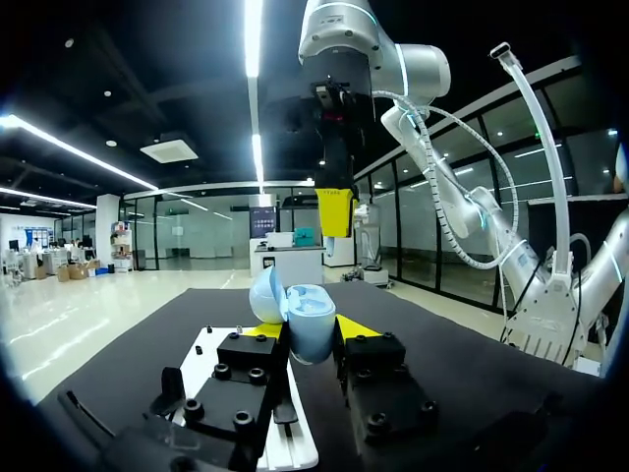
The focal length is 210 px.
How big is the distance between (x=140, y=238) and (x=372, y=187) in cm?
600.0

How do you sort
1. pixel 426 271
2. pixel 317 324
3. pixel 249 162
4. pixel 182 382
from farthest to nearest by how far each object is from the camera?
pixel 249 162 > pixel 426 271 > pixel 182 382 > pixel 317 324

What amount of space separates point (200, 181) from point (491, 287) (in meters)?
5.737

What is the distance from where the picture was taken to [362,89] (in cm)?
13.3

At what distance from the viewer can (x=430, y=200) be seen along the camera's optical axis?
9.085 ft

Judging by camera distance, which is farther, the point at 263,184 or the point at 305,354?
the point at 263,184

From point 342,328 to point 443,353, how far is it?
0.263 metres

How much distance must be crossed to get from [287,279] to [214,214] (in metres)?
3.057

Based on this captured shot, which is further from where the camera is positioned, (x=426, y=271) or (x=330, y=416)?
(x=426, y=271)

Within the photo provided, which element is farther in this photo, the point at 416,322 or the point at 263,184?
the point at 263,184

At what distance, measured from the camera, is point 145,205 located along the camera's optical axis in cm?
407.5

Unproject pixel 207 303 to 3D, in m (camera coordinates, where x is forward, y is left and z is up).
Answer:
(0.538, 0.330, -0.191)

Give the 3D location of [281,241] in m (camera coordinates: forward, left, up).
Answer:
(2.895, 0.512, -0.025)

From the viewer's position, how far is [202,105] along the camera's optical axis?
196.1 cm

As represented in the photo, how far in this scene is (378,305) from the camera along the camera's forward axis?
509 millimetres

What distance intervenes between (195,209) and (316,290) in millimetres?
5282

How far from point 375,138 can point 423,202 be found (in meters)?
1.325

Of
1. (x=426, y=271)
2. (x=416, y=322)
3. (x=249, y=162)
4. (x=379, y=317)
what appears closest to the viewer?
(x=416, y=322)

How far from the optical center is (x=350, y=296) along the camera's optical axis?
61.1 centimetres

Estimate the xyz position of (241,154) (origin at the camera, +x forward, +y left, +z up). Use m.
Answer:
(3.426, 1.419, 1.569)

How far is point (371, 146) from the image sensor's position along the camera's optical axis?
3380 millimetres

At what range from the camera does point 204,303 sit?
53.3cm

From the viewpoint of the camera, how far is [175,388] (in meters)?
0.138
